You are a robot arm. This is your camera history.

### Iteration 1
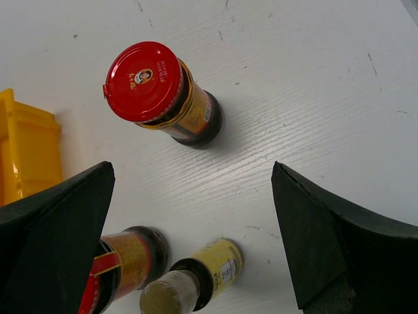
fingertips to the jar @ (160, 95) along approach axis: 8.0cm

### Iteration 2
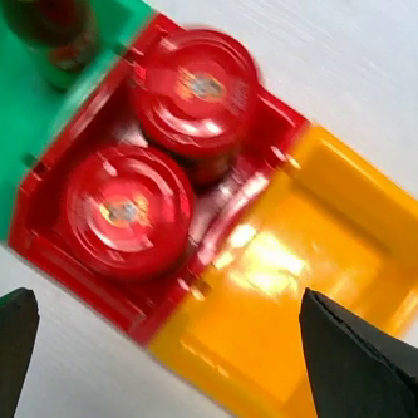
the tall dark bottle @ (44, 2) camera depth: 26.0cm
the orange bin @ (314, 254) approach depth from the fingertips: 15.0cm
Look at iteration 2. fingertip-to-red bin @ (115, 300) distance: 18.2cm

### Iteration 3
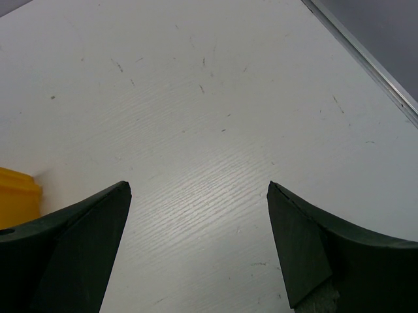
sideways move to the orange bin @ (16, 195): Left 22.1cm
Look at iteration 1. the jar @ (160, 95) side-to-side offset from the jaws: Left 2.7cm
